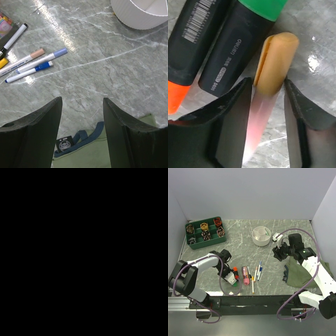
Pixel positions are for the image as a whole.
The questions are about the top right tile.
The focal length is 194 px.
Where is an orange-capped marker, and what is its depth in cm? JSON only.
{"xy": [184, 59], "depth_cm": 13.0}
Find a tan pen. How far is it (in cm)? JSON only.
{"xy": [276, 56], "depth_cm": 12.4}
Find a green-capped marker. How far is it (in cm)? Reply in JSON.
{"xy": [251, 24], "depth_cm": 11.8}
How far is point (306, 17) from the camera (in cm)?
13.1
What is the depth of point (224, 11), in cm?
12.3
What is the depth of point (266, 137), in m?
0.179
